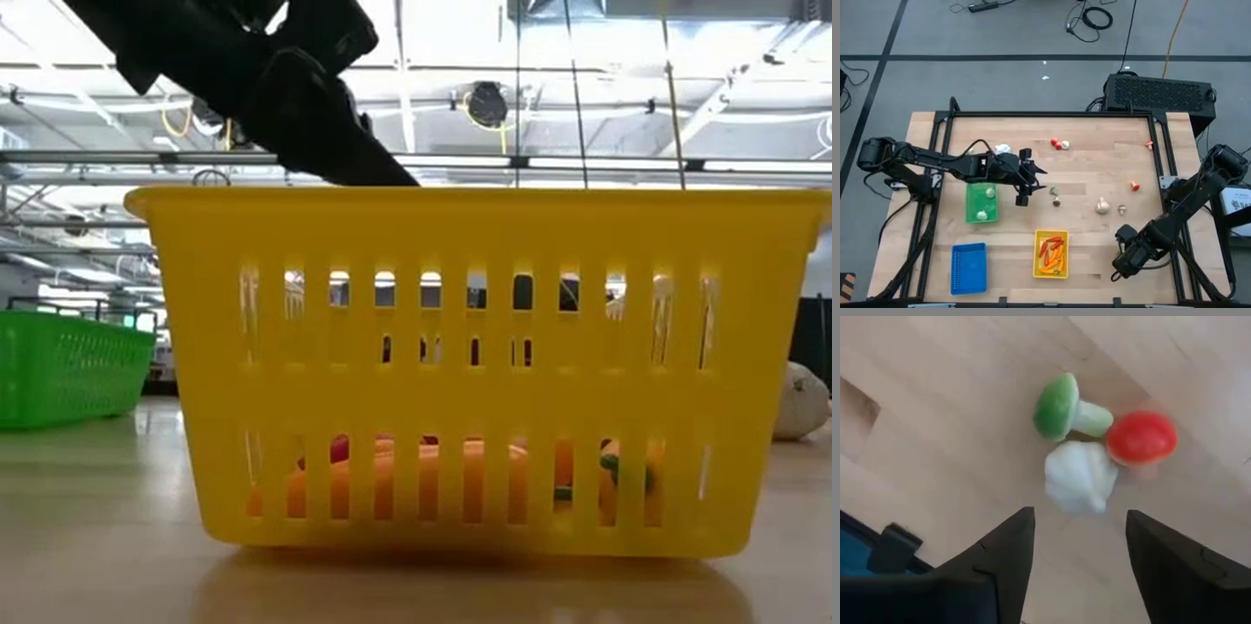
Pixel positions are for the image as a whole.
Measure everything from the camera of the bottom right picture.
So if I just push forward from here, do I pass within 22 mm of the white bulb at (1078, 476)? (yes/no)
yes
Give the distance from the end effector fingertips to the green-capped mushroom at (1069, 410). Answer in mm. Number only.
44
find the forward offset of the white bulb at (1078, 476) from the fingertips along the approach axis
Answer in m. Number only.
0.015
